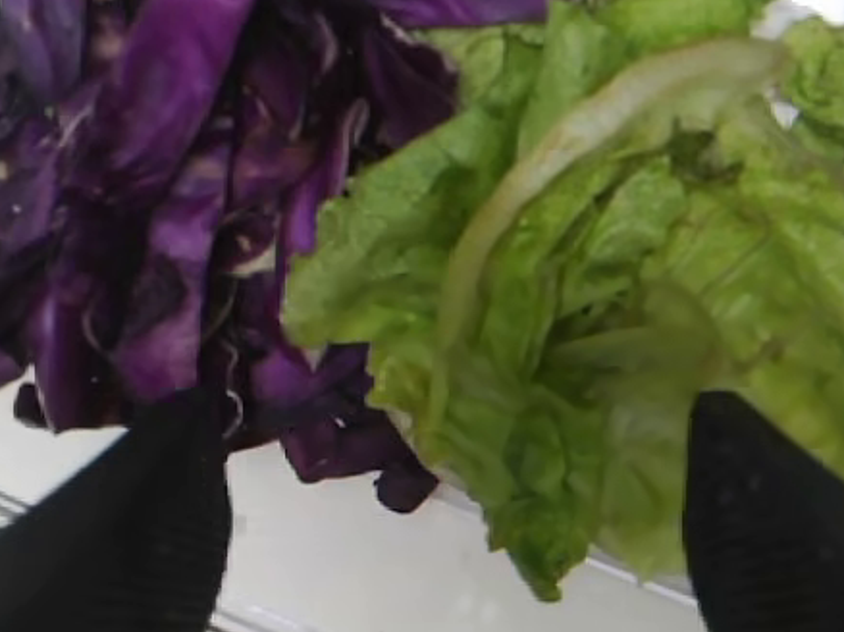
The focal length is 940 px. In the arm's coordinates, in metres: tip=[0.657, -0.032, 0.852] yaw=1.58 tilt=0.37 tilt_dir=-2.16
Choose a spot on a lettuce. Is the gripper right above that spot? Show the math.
Lettuce: pixel (663, 291)
Where the gripper would land: (527, 362)
Error right in the picture ≈ 0.021 m
Error up in the picture ≈ 0.011 m
Picture right, in the arm's axes = (cos(yaw), sin(yaw)) = (cos(1.58), sin(1.58)) = (-0.009, 1.000)
Picture up, in the arm's axes = (-sin(yaw), cos(yaw)) = (-1.000, -0.009)
Move = error right * picture right + error up * picture up = 0.021 * (-0.009, 1.000) + 0.011 * (-1.000, -0.009) = (-0.011, 0.021) m
Goal = tip + move = (0.657, -0.032) + (-0.011, 0.021) = (0.646, -0.011) m
Distance to move = sqrt((-0.011)^2 + 0.021^2) = 0.024 m
Lined up (within 0.02 m)? 0.024 >= 0.02, so no
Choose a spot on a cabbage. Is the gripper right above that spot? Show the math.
Cabbage: pixel (164, 99)
Where the gripper would land: (527, 362)
Error right in the picture ≈ -0.071 m
Error up in the picture ≈ 0.042 m
Picture right, in the arm's axes = (cos(yaw), sin(yaw)) = (cos(1.58), sin(1.58)) = (-0.009, 1.000)
Picture up, in the arm's axes = (-sin(yaw), cos(yaw)) = (-1.000, -0.009)
Move = error right * picture right + error up * picture up = -0.071 * (-0.009, 1.000) + 0.042 * (-1.000, -0.009) = (-0.041, -0.071) m
Goal = tip + move = (0.657, -0.032) + (-0.041, -0.071) = (0.616, -0.103) m
Distance to move = sqrt((-0.041)^2 + (-0.071)^2) = 0.082 m
Lined up (within 0.02 m)? 0.082 >= 0.02, so no
